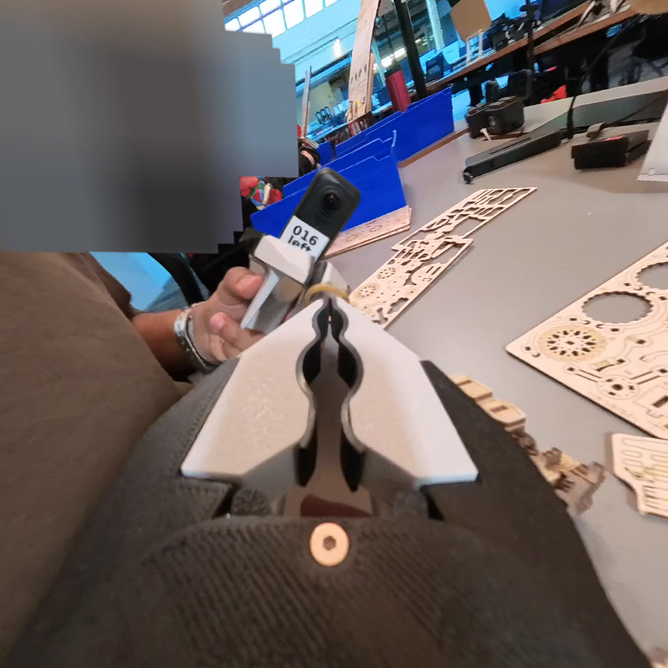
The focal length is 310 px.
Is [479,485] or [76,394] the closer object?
[479,485]

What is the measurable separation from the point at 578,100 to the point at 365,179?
47.2 centimetres

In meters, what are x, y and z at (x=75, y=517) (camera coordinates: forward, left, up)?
(0.140, 0.114, -0.081)

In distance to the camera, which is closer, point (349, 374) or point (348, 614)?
point (348, 614)

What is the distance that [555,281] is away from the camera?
0.246 m

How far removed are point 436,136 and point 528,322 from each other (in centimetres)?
85.0

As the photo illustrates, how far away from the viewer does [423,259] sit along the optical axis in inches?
14.24

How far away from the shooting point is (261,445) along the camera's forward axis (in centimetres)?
7.0

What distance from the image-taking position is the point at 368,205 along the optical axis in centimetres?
54.5

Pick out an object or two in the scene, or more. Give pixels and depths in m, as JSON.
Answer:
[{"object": "grey table", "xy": [504, 297], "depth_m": 0.259}]

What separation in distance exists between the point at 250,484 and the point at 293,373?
3.2 cm

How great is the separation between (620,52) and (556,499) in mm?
2840

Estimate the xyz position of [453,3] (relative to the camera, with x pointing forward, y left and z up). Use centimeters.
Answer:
(213.1, -83.2, 229.4)

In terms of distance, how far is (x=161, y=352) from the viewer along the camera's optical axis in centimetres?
33.0

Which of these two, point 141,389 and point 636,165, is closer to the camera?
point 141,389

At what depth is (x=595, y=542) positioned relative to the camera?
126 mm

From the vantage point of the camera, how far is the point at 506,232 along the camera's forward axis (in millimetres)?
337

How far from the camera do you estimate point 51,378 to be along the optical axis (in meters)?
0.165
